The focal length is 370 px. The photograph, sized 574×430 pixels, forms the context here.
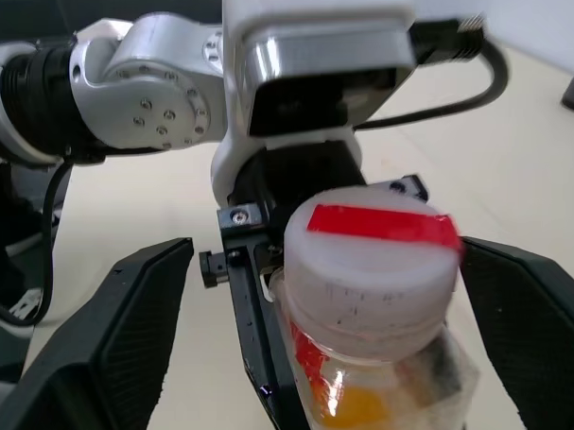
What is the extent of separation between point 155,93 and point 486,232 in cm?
29.1

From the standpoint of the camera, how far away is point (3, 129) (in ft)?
0.65

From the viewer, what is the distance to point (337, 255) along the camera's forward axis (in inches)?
3.29

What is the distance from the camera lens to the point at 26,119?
0.643 feet

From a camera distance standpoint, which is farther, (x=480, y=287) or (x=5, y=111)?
(x=5, y=111)

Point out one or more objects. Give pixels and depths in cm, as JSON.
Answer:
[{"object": "white cap", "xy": [370, 272], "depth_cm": 8.0}]

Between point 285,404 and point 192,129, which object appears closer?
point 285,404

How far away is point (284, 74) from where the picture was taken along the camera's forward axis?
0.263 feet

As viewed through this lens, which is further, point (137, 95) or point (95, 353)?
point (137, 95)

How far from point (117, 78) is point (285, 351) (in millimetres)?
152

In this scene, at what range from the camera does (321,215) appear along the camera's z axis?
9.3 cm

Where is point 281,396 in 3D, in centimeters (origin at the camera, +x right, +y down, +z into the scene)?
(-0.1, 4.6, 9.5)

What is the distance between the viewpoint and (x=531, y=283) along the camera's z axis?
0.233 feet

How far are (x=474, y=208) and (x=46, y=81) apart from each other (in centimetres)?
34.8

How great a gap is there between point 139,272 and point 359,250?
0.154 feet

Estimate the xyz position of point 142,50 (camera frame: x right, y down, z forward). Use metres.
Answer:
(-0.068, -0.077, 0.173)

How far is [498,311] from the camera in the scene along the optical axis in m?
0.08

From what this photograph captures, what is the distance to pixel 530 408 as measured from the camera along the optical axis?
70 mm
